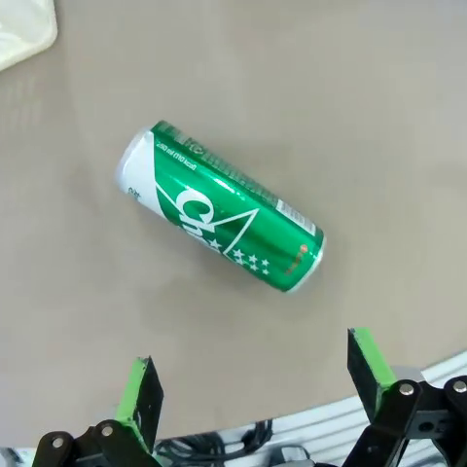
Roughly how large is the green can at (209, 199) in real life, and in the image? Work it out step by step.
Physical size ≈ 13.8 cm
Edge pixels: (129, 146), (314, 270)
Apparent size = √((314 - 129)² + (270 - 146)²) = 223 px
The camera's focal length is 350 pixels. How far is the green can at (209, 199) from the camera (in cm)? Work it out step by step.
Depth = focal length × physical size / apparent size = 350 × 13.8 / 223 = 21.7 cm
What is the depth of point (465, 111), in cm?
26.3
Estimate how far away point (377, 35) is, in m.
0.243
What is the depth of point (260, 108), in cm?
25.1
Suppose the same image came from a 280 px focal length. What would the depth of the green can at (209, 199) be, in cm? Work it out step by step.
Depth = focal length × physical size / apparent size = 280 × 13.8 / 223 = 17.3 cm
